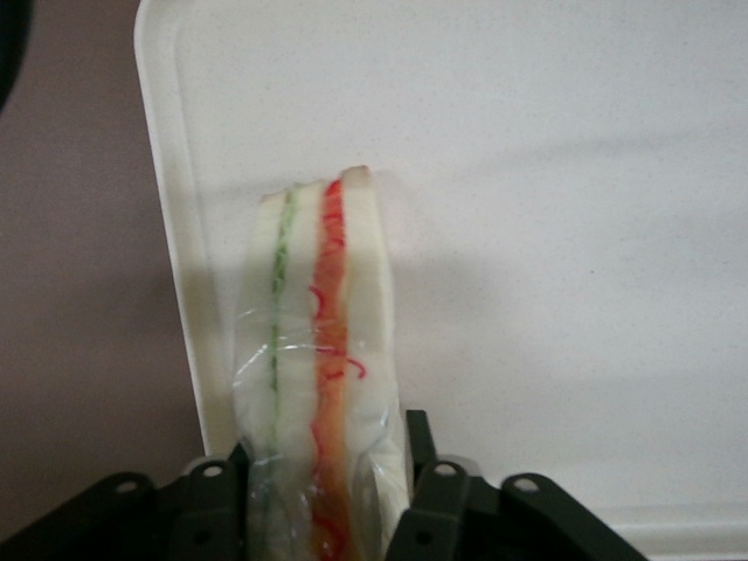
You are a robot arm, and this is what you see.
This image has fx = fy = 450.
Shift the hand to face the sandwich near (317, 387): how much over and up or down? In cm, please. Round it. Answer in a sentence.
That's 1 centimetre to the left and 3 centimetres up.
